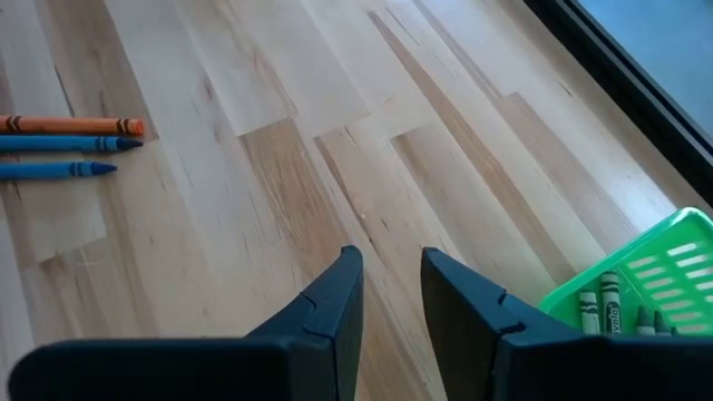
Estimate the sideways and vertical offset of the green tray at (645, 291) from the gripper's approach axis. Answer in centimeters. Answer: right: 16.1 cm, down: 7.3 cm
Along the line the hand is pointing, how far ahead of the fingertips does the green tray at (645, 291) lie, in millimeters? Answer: 90 mm
